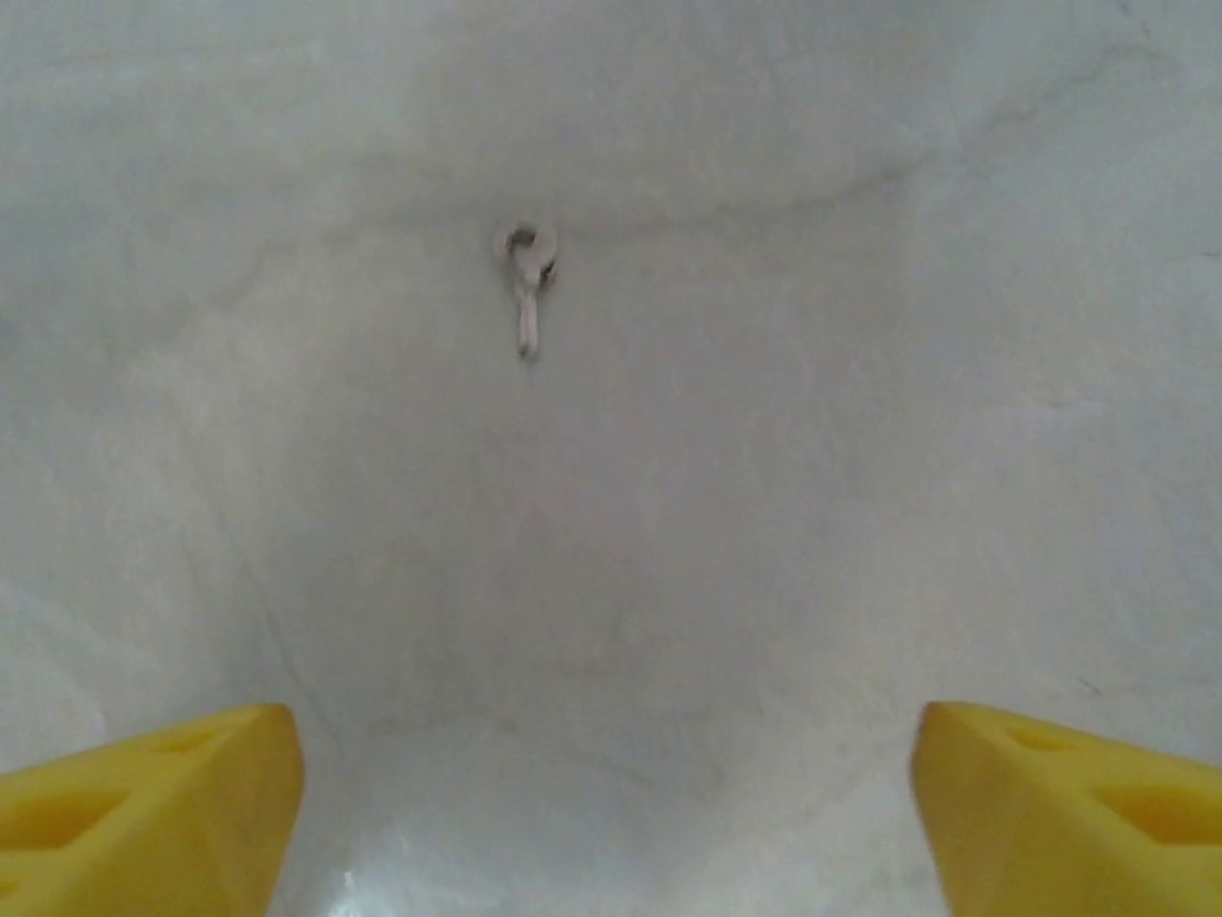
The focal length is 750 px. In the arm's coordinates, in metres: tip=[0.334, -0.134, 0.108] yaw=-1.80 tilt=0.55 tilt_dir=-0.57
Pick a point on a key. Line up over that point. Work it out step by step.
Key: pixel (526, 287)
Going straight down, the gripper lands at: (528, 631)
Error right in the image: about -0.001 m
Error up in the image: about 0.082 m
Image right, in the arm's axes = (cos(yaw), sin(yaw)) = (cos(-1.80), sin(-1.80)) = (-0.227, -0.974)
Image up, in the arm's axes = (-sin(yaw), cos(yaw)) = (0.974, -0.227)
Move = error right * image right + error up * image up = -0.001 * (-0.227, -0.974) + 0.082 * (0.974, -0.227) = (0.080, -0.018) m
Goal = tip + move = (0.334, -0.134) + (0.080, -0.018) = (0.414, -0.152) m
Distance to move = sqrt(0.080^2 + (-0.018)^2) = 0.082 m
Lined up before moving (within 0.02 m)? 0.082 >= 0.02, so no
